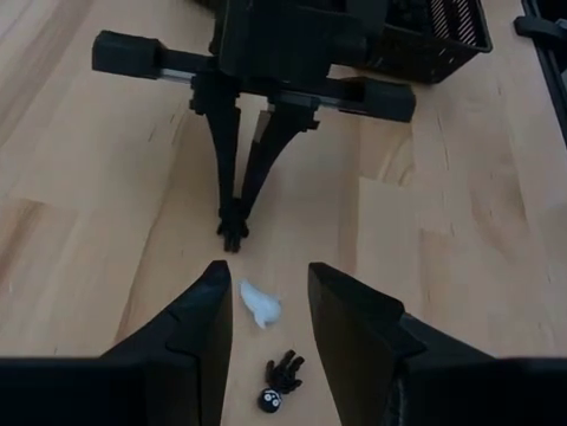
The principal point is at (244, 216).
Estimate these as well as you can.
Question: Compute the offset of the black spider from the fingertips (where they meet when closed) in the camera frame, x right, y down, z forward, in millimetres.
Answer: (11, 71, 101)

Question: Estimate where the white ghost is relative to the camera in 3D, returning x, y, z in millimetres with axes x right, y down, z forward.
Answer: (12, 52, 232)

